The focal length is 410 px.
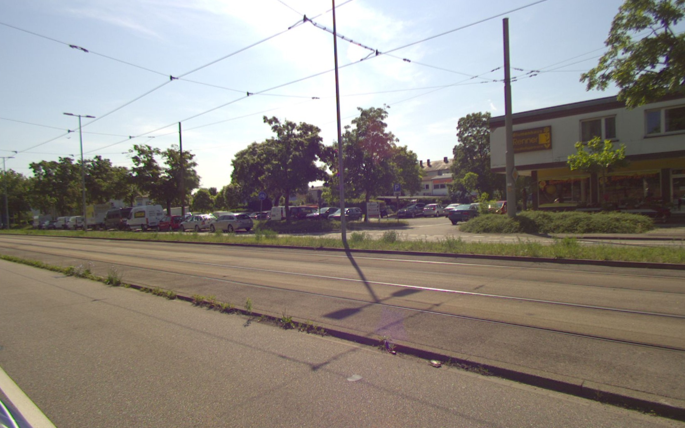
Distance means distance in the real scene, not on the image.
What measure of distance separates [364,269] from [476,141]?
51.4 meters

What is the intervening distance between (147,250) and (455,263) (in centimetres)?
1449

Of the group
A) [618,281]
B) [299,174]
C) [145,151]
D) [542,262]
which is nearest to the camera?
[618,281]

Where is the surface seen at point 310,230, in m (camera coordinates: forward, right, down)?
(28.32, -2.20, 1.11)

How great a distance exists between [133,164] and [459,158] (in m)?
40.3

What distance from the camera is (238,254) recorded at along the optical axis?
15201mm

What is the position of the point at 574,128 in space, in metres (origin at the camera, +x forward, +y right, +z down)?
(24.85, 13.91, -4.98)

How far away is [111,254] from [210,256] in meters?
5.91

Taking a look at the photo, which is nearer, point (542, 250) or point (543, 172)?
point (542, 250)

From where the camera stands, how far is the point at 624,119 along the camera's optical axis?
23209mm

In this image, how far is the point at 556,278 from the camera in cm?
799

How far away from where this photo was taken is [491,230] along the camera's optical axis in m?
20.6

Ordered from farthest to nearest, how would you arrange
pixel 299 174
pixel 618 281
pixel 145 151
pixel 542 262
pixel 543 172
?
pixel 145 151 → pixel 299 174 → pixel 543 172 → pixel 542 262 → pixel 618 281

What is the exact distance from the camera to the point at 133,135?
20.9m

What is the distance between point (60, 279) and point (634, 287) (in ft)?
43.1

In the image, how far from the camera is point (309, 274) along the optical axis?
31.8ft

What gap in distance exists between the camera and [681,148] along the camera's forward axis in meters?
21.7

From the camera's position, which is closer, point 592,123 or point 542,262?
point 542,262

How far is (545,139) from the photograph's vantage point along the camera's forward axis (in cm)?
2574

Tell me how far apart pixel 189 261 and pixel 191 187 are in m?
33.6

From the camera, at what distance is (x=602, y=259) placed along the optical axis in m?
9.11

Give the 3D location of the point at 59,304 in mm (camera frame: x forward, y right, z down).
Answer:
(7595, -5277, 1628)

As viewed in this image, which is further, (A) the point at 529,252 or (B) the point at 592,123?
(B) the point at 592,123
